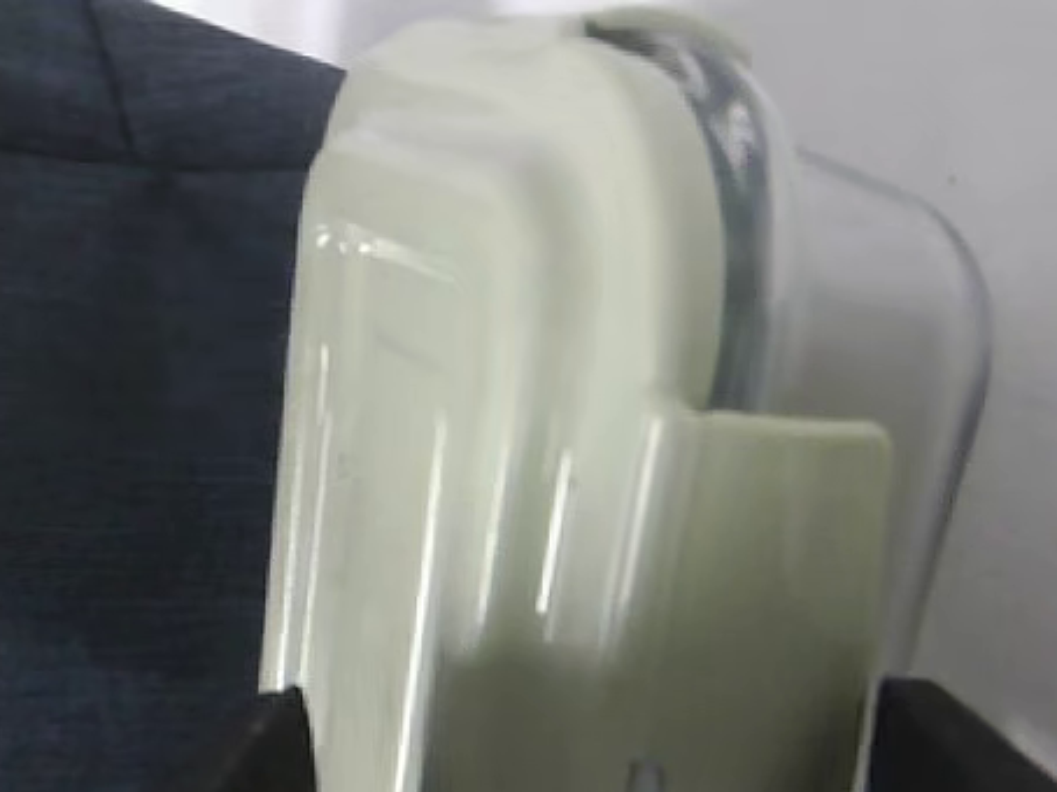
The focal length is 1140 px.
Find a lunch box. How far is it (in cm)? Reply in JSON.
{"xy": [525, 583], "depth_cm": 11.4}
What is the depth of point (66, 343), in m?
0.21
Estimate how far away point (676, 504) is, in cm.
10.2
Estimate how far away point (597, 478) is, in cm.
10.5
